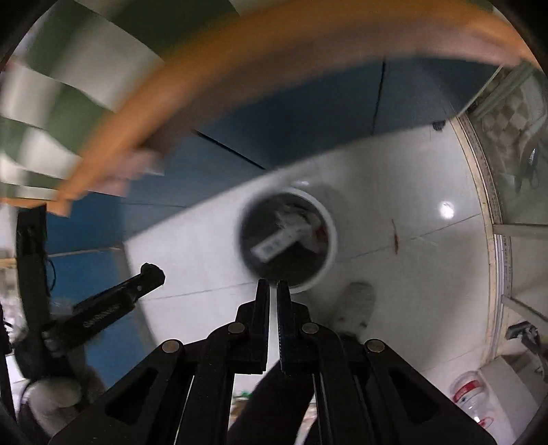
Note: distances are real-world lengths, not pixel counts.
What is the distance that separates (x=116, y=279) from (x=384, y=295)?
4.374 ft

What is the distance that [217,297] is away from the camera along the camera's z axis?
0.857 metres

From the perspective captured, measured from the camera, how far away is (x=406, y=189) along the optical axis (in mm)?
615

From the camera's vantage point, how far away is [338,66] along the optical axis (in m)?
0.206

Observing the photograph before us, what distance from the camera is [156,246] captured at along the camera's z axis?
95.8 cm

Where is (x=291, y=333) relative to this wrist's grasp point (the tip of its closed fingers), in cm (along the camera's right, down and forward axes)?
(0.5, 0.2, -5.5)

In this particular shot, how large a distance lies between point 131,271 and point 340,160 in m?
1.257

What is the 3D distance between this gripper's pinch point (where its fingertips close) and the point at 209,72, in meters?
0.213

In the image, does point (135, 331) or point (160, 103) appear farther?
point (135, 331)

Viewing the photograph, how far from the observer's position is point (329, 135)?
0.533 meters

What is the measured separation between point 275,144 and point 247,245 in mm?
292

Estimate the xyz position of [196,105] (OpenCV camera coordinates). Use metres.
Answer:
(-0.096, -0.154, 0.211)

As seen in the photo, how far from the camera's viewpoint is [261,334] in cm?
7.8

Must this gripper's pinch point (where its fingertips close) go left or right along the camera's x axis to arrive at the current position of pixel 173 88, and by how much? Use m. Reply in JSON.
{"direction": "left", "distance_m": 0.107}

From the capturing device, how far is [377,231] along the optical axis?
655 millimetres

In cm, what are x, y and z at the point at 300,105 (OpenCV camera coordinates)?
(4.3, -22.5, 32.5)

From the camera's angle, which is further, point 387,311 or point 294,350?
point 387,311

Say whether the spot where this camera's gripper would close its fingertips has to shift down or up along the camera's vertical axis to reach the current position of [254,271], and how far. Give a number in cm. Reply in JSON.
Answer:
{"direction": "down", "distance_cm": 7.0}

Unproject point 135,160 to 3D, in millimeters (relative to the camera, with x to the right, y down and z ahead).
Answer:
(-211, -109, 255)

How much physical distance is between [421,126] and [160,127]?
0.787 m

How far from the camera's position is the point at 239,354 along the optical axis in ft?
0.220

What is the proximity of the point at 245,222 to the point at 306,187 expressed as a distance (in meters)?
0.256

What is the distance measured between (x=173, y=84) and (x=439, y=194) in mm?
792

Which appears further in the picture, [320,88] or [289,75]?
[320,88]

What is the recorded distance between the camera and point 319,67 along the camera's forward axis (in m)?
0.202

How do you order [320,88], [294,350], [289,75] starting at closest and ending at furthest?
[294,350], [289,75], [320,88]

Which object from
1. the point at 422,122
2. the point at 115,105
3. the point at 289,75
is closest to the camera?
the point at 115,105
